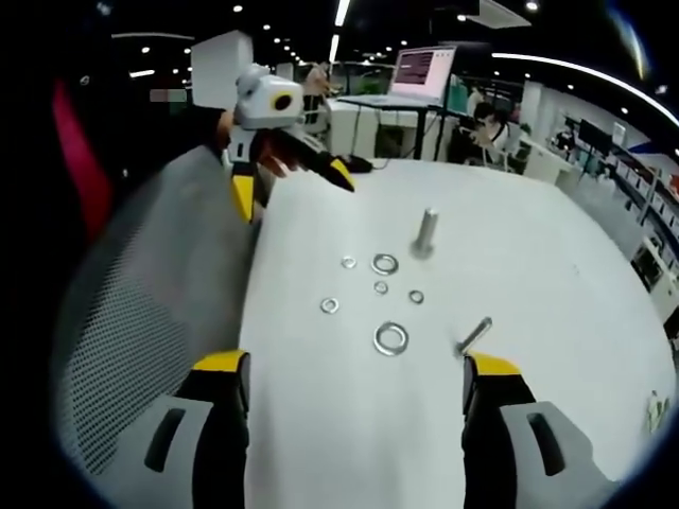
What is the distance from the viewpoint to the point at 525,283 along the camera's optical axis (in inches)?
10.25

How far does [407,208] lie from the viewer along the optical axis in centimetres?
38.7

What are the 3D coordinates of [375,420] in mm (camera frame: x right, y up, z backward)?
(23, -133, -151)

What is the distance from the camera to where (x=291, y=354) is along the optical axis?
0.194m

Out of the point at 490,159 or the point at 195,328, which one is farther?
the point at 490,159

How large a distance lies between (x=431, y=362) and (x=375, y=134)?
2.083m

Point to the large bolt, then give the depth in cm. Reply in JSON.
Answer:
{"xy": [424, 232], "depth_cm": 27.1}

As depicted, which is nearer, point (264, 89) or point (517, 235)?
point (264, 89)

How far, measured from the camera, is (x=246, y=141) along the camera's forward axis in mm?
215

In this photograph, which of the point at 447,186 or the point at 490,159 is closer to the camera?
the point at 447,186

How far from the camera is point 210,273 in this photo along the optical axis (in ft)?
0.724

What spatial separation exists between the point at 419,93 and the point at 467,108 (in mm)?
1190

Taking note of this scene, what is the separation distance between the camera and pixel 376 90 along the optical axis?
9.456ft

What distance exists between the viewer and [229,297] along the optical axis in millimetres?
232

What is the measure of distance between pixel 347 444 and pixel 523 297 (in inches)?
11.24

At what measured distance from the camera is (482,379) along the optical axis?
77mm

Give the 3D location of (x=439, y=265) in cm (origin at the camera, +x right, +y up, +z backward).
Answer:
(12.4, -0.8, -28.4)

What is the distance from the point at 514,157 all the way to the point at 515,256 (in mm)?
3360

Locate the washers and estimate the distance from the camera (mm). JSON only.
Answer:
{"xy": [392, 337], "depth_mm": 210}
